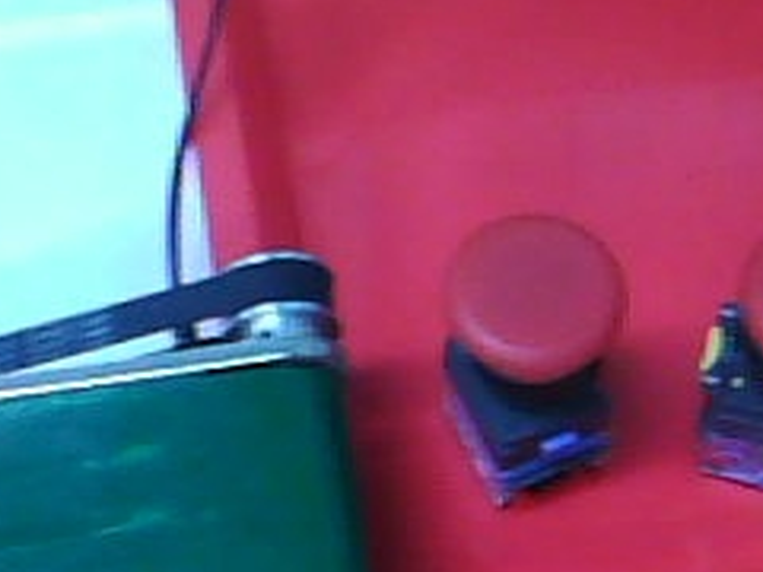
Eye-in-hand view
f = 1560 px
(1) Width of the red mushroom-cap button at (535, 290) please. Round it. Tell me briefly.
Solution: Looks like 4 cm.
(2) Estimate depth: the red mushroom-cap button at (535, 290). Round it. Answer in a sentence.
Solution: The camera is 33 cm from the red mushroom-cap button at (535, 290).
